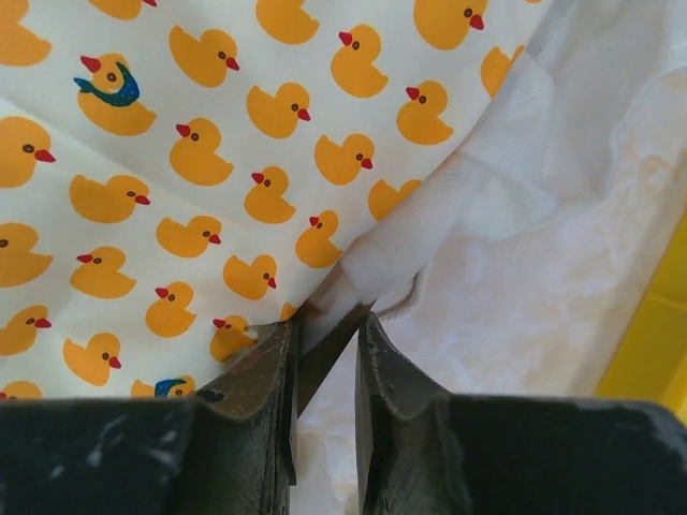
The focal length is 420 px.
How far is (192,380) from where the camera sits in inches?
6.09

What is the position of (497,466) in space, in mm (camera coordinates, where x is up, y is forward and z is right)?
(-16, 33, 12)

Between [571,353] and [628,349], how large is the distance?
3.5 cm

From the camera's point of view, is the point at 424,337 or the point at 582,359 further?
the point at 582,359

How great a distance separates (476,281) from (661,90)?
0.158 meters

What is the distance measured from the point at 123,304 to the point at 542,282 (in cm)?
23.1

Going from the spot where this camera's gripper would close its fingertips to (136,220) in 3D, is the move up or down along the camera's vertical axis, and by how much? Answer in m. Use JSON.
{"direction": "up", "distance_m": 0.036}

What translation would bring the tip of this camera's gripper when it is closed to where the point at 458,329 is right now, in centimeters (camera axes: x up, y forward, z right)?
(-2.2, 10.9, 7.4)

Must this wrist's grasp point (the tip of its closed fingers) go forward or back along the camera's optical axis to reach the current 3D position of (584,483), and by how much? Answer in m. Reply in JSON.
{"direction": "back", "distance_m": 0.119}

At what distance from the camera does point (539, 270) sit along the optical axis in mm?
258

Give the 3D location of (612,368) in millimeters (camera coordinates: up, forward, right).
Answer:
(-72, 278, 180)

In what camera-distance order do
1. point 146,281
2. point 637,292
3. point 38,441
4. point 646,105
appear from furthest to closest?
point 637,292, point 646,105, point 146,281, point 38,441

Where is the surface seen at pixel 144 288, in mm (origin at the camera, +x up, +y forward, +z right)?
(-11, 163, -77)

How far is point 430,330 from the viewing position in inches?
10.02

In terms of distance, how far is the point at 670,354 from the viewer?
0.781ft

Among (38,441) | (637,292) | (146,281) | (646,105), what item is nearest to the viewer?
(38,441)

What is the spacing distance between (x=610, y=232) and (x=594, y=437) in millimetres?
275

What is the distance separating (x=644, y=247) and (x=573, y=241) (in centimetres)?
5.3

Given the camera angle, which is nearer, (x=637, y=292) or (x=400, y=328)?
(x=400, y=328)

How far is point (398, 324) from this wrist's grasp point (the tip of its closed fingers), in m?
0.109

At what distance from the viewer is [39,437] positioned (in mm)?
31

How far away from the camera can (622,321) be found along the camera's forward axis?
27.7 cm

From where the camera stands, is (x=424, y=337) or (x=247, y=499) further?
(x=424, y=337)

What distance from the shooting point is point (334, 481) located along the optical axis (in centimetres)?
26.5

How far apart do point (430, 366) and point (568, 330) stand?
95mm

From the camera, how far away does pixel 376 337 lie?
0.119 meters

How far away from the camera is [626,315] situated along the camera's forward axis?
0.908 ft
